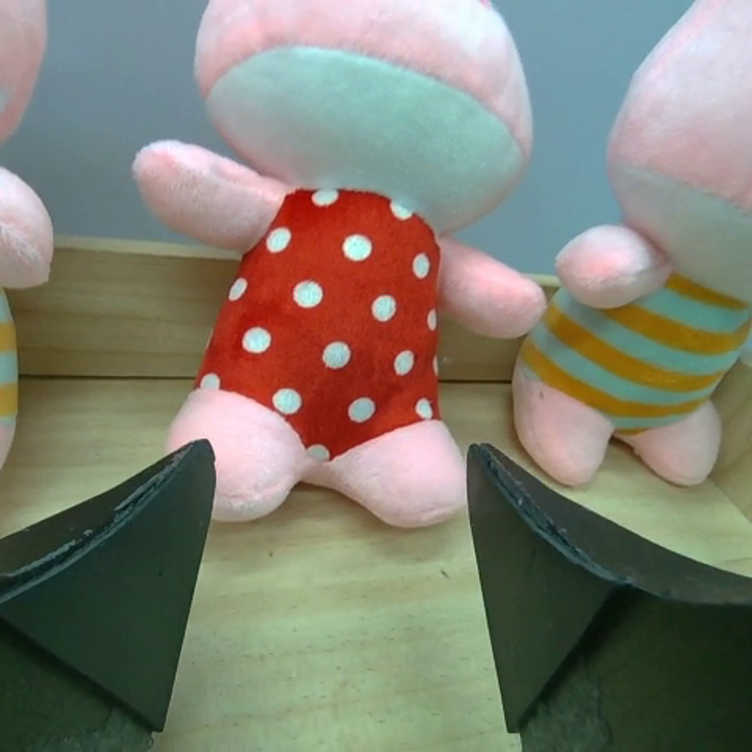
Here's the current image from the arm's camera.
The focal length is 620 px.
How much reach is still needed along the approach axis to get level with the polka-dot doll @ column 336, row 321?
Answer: 4.8 centimeters.
